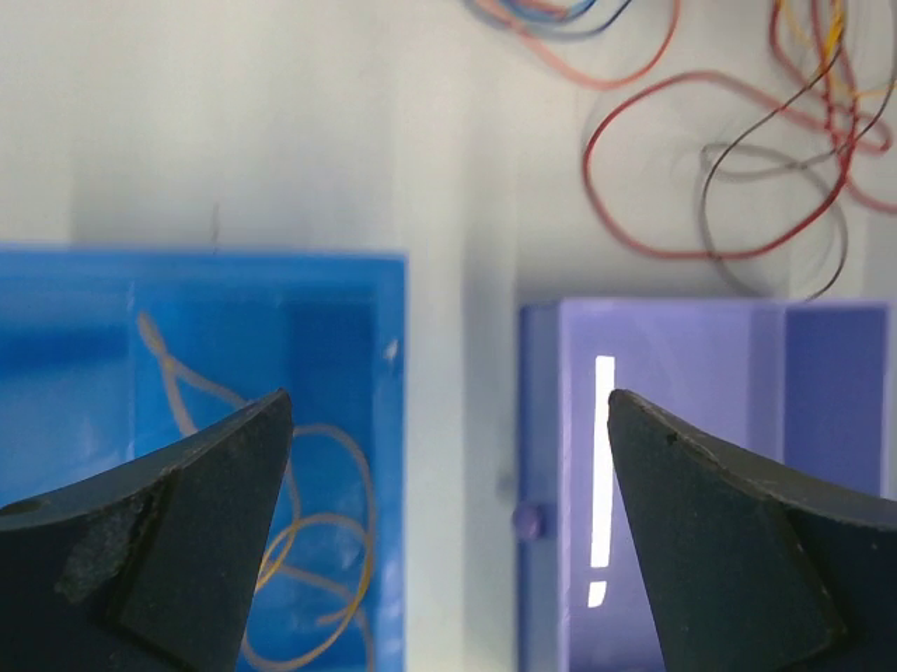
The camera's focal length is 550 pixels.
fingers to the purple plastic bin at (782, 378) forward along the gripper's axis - 10.9 centimetres
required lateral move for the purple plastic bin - right
